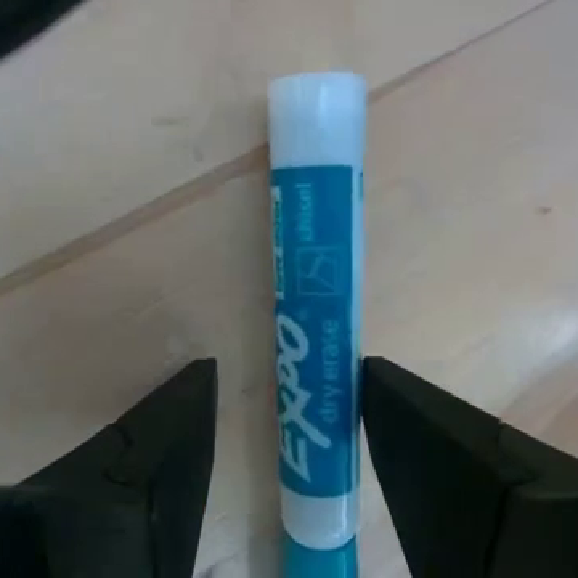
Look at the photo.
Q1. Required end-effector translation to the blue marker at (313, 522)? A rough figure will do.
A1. right 0 centimeters, down 1 centimeter, back 2 centimeters

